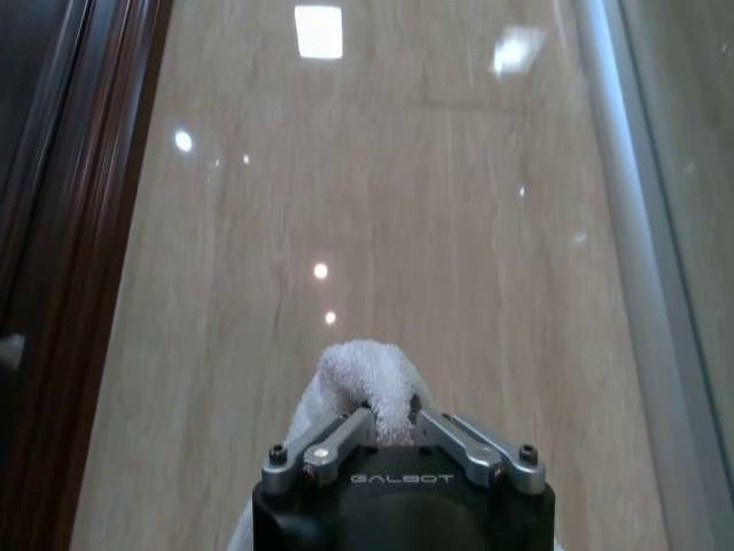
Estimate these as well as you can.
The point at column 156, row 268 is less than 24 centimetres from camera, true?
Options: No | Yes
No
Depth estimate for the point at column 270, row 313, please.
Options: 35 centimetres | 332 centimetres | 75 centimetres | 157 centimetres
35 centimetres
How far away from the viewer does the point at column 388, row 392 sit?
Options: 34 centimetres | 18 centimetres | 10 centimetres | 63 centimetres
18 centimetres
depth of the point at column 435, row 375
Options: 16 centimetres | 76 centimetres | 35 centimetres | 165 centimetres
35 centimetres
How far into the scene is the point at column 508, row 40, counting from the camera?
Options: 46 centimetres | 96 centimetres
46 centimetres
